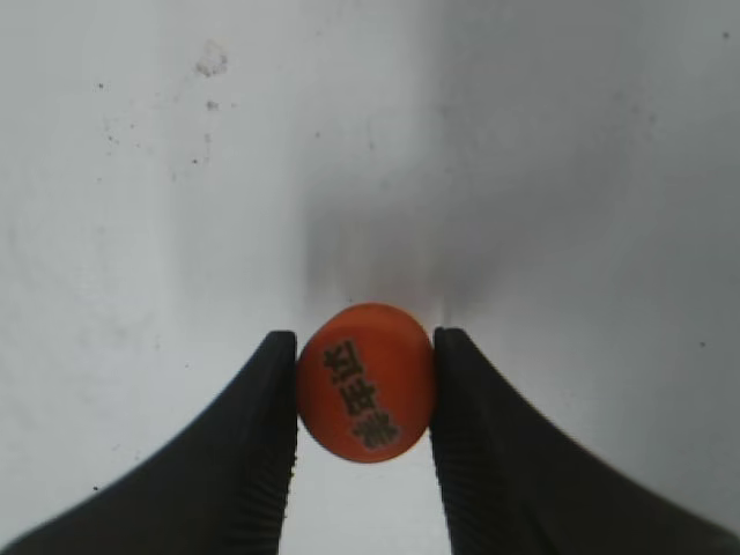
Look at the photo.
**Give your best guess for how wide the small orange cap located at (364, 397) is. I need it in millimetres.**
26 mm

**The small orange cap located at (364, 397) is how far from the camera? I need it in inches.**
4.2 in

